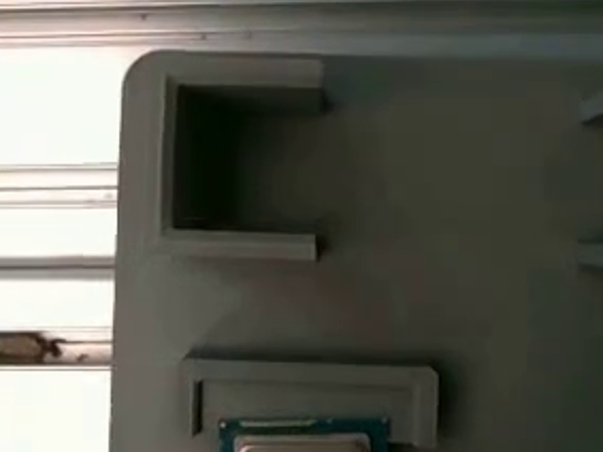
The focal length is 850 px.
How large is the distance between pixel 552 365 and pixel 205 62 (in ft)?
0.346

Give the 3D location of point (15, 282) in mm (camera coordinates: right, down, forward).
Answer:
(-70, 14, 206)

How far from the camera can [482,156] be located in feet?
0.644

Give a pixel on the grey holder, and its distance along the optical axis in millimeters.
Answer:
[565, 372], 197 millimeters

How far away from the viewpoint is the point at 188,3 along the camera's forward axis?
0.204 meters

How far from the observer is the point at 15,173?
207 millimetres

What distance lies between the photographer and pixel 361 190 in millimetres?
197

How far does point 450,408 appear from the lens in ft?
0.646

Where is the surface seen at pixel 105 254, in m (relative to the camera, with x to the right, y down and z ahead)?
(-0.048, 0.007, 0.205)

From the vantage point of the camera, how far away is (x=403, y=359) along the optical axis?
0.645 feet

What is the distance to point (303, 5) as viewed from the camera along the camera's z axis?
205 millimetres

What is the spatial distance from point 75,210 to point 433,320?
0.090 meters

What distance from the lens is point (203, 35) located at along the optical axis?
0.206 m

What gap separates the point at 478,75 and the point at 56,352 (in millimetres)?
122

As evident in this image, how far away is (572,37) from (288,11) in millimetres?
69
